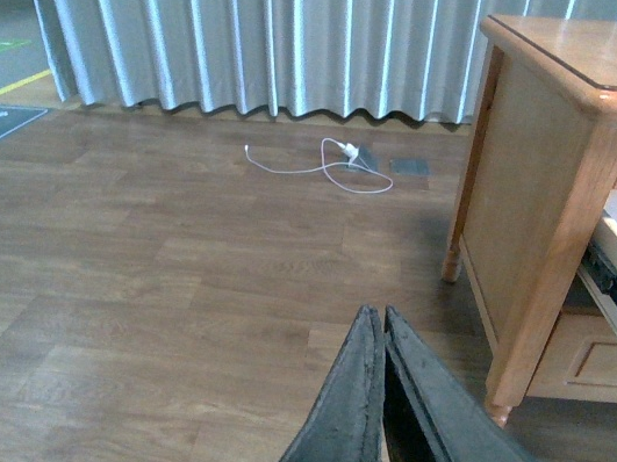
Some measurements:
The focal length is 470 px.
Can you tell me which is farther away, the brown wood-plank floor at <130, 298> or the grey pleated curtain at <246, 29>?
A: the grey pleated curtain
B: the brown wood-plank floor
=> A
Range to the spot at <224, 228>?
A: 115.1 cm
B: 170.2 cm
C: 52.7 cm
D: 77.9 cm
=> A
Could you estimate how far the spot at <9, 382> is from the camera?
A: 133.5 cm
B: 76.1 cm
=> B
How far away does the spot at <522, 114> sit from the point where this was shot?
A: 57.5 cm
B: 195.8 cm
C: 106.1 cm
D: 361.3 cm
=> A
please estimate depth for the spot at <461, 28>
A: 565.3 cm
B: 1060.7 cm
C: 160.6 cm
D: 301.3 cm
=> C
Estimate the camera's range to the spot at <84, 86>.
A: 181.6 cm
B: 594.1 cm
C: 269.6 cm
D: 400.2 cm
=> A
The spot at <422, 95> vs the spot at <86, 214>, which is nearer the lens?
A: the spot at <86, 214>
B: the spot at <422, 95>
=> A
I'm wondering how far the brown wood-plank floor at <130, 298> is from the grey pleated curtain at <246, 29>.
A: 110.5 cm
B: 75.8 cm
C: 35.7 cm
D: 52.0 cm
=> A
